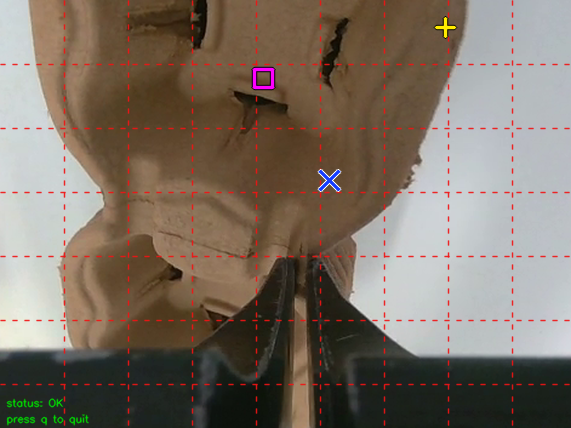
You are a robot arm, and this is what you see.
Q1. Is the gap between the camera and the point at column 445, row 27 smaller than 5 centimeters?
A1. no

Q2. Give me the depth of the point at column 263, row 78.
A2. approx. 15.3 centimeters

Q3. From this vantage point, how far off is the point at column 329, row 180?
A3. approx. 13.9 centimeters

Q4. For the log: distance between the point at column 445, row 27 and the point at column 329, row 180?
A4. approx. 5.3 centimeters

